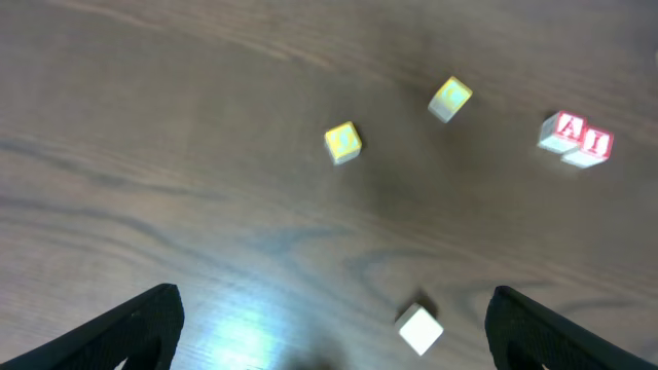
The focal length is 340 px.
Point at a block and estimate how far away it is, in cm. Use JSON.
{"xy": [448, 101], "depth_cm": 35.9}
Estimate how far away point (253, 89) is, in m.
0.391
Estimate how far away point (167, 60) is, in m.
0.398
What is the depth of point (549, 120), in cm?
36.9
